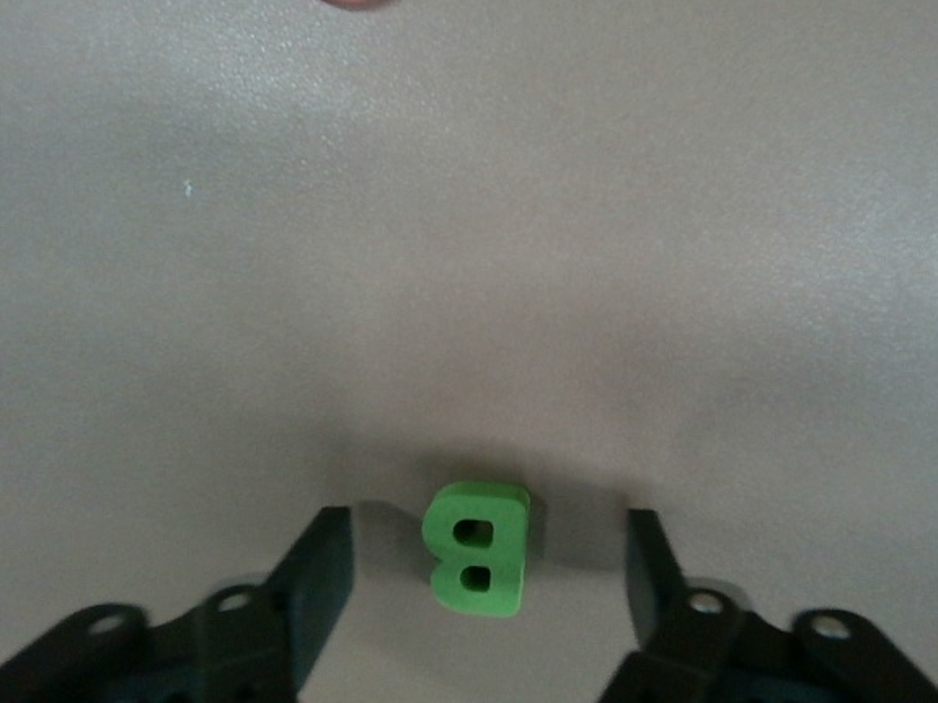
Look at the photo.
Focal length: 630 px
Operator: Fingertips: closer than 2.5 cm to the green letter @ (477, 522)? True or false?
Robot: true
